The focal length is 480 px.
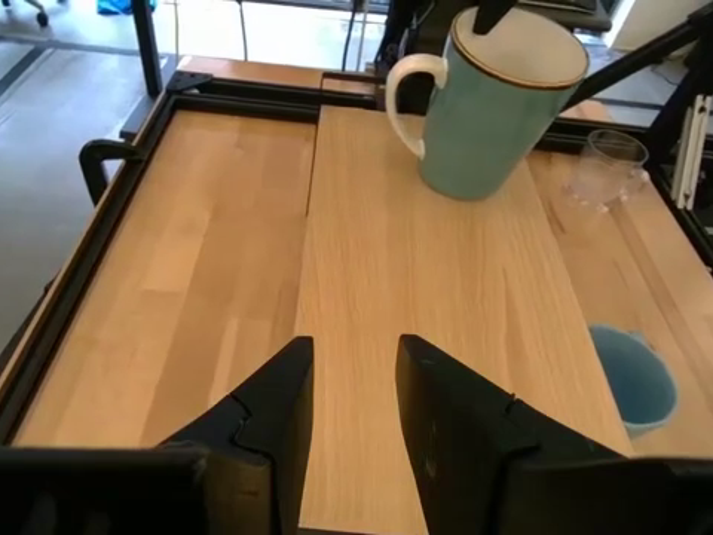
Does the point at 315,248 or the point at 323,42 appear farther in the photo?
the point at 323,42

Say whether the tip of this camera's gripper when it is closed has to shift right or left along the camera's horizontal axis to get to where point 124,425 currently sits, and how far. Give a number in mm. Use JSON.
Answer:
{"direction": "left", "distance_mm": 194}

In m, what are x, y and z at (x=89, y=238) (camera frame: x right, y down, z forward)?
(-0.293, -0.032, 0.503)

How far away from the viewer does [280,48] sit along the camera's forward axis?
7.985ft

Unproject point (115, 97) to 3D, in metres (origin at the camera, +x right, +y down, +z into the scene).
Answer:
(-1.126, -0.794, 2.146)

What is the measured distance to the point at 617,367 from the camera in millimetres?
416

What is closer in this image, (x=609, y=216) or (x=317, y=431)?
(x=317, y=431)

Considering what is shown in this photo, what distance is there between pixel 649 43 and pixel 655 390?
497 millimetres

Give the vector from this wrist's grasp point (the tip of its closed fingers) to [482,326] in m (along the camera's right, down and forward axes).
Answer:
(0.082, 0.019, 0.215)

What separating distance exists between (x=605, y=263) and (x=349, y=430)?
18.63 inches

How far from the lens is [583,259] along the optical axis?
24.01 inches

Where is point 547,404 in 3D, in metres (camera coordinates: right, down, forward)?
(0.111, 0.081, 0.291)

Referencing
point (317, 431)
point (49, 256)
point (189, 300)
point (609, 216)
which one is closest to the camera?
point (317, 431)

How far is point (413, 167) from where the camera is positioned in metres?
0.44

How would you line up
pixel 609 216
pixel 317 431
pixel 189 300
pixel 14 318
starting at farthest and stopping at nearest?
pixel 14 318, pixel 609 216, pixel 189 300, pixel 317 431

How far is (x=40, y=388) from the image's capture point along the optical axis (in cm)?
38.9

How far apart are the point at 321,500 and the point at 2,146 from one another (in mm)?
2204

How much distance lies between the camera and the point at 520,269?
369 millimetres

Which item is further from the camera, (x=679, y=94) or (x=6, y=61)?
(x=6, y=61)

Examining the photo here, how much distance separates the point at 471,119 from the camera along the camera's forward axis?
35.1 centimetres

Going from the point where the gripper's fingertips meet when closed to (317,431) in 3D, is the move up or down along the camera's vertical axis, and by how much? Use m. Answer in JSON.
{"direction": "down", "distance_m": 0.068}

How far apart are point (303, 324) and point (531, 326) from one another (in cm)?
15.2

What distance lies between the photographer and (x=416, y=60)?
34.7 cm

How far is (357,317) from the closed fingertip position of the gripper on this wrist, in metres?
0.20

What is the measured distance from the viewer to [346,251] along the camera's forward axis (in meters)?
0.35

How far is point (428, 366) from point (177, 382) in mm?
382

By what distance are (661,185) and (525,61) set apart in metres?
0.51
